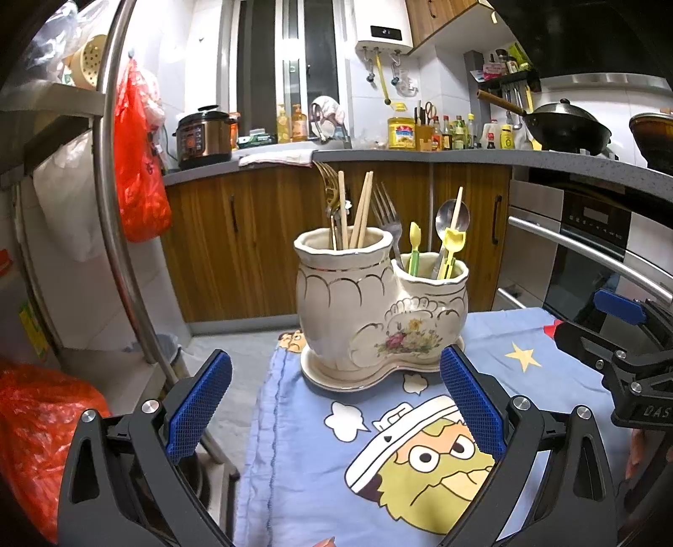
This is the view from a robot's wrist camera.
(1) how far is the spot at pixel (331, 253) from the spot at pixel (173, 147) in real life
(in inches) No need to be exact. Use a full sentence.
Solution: Going straight from the spot at pixel (173, 147) to the spot at pixel (331, 253) covers 51 in.
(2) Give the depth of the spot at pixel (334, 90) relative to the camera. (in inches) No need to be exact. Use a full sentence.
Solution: From the lens, the spot at pixel (334, 90) is about 56 in away.
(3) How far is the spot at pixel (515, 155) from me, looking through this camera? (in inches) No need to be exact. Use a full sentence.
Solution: From the lens, the spot at pixel (515, 155) is about 20 in away.
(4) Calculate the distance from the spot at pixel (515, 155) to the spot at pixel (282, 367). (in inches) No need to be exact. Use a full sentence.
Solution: A string stretched from the spot at pixel (515, 155) to the spot at pixel (282, 367) would measure 28 in.
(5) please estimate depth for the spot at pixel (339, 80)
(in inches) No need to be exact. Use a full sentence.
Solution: Seen from the camera, the spot at pixel (339, 80) lies at a depth of 55 in.
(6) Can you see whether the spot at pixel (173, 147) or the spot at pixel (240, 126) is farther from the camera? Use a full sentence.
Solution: Of the spot at pixel (173, 147) and the spot at pixel (240, 126), the camera is farther from the spot at pixel (240, 126).
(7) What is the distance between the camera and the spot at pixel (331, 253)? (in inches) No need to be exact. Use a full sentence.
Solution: In this image, the depth of the spot at pixel (331, 253) is roughly 7 in.
